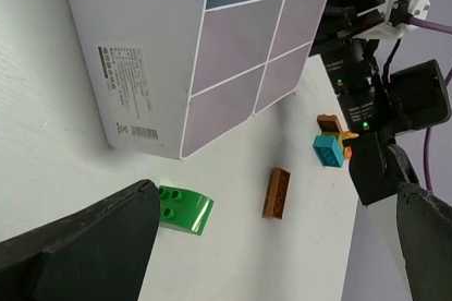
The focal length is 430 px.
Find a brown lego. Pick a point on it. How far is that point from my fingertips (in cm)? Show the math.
Where the fingertips would meet: at (276, 191), depth ≈ 14.9 cm
Brown lego: at (276, 194), depth ≈ 54.8 cm
Forward = object depth − fingertip depth = 54.8 − 14.9 = 39.9 cm
Right of the fingertips ≈ -1.4 cm
Down from the fingertips ≈ 4.8 cm
Distance = √(forward² + right² + down²) = √(39.9² + (-1.4)² + 4.8²) = 40.2 cm
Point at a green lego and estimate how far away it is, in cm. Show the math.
Position in the image: (184, 209)
Opposite edges: (178, 229), (187, 190)
Size in pixels = √((187 − 178)² + (229 − 190)²) = 40 px
Physical size ≈ 3.3 cm
Distance from the camera = focal length × physical size ÷ size in pixels = 430 × 3.3 ÷ 40 = 35.5 cm
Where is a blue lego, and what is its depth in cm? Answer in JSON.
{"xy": [327, 147], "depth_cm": 66.7}
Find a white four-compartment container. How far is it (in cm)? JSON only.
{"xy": [196, 9], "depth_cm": 23.1}
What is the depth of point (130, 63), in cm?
27.3
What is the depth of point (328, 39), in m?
0.467
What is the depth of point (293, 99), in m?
0.596
